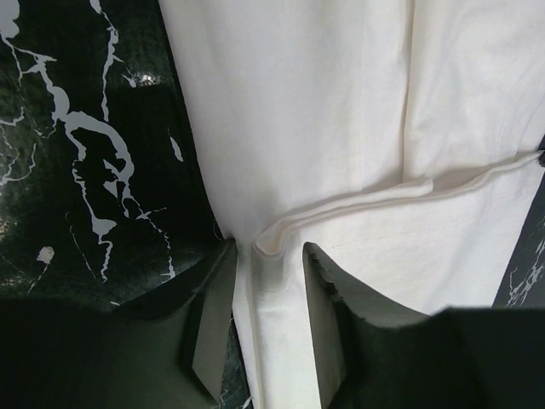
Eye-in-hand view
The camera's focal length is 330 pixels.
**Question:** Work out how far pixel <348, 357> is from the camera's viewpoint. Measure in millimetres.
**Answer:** Around 67 millimetres

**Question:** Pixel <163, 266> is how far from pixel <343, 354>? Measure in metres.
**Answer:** Around 0.095 metres

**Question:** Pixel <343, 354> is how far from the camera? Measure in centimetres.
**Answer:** Around 7.0 centimetres

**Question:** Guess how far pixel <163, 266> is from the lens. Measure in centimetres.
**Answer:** Around 14.2 centimetres

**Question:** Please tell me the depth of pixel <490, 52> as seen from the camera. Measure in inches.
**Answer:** Around 6.7 inches

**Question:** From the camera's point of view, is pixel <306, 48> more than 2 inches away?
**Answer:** Yes

